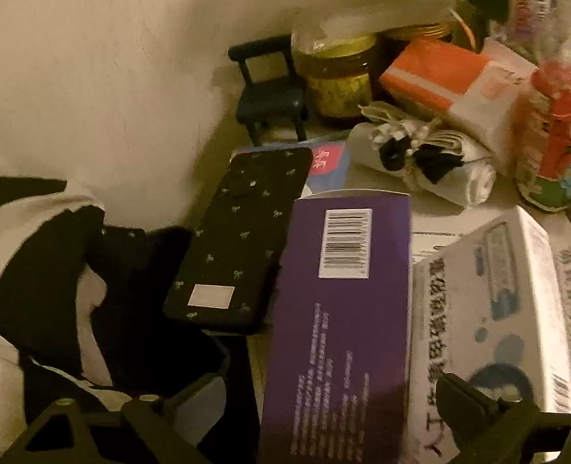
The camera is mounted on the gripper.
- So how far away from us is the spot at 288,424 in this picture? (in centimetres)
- 15.3 centimetres
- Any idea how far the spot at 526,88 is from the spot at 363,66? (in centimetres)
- 16.7 centimetres
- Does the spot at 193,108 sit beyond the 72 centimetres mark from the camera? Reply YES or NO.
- NO
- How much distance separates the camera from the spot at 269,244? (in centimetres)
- 25.7 centimetres
